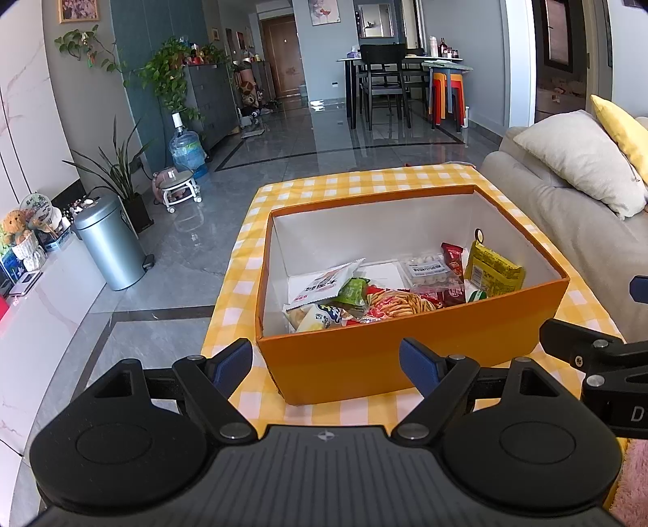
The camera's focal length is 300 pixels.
Input: What's the camera depth reading for the surface at (476, 84) (m)?
Output: around 2.131 meters
Input: Tell me how far into the scene the red noodle bag at (397, 304) sits, measured from the camera. Measure in m.
Output: around 0.277 meters
Input: How far is the green packet at (352, 290) from me, looking through this camera (m)?
Output: around 0.355 meters
Input: Report the depth value at the yellow checked table at (324, 191). Measure in m.
Output: around 0.676 meters
Input: What's the extra depth of the surface at (357, 26) beyond the metal bin at (109, 243) (m)?
Output: around 2.349 meters
Input: The surface at (408, 141) is how far from the camera (m)?
Output: around 2.303 meters
Input: Identify the one closer to the camera: the yellow packet at (492, 272) or the orange box at (365, 357).
Output: the orange box
Input: Please report how much more distance separates the camera from the surface at (320, 74) than from the surface at (488, 74). Measure in m.
Output: around 2.059 meters
